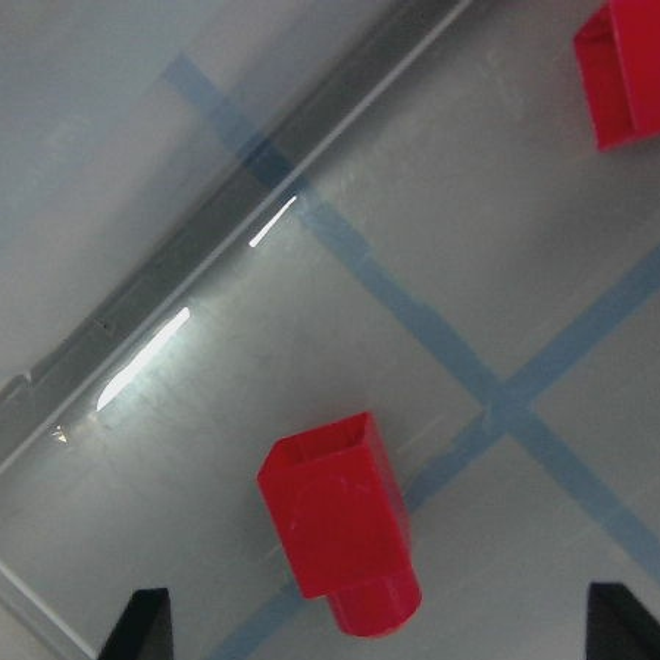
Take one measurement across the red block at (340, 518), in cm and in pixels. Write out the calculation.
Real span ≈ 5.9 cm
Edge pixels: (308, 431), (383, 635)
Span in pixels = sqrt((383 - 308)^2 + (635 - 431)^2) = 217 px
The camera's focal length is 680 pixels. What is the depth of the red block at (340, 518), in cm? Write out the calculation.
Distance from the camera = focal length * real span / span in pixels = 680 * 5.9 / 217 = 18.5 cm
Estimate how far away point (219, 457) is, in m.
0.214
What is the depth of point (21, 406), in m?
0.217
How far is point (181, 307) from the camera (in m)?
0.206
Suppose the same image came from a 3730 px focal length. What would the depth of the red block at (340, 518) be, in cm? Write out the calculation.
Distance from the camera = focal length * real span / span in pixels = 3730 * 5.9 / 217 = 101.4 cm
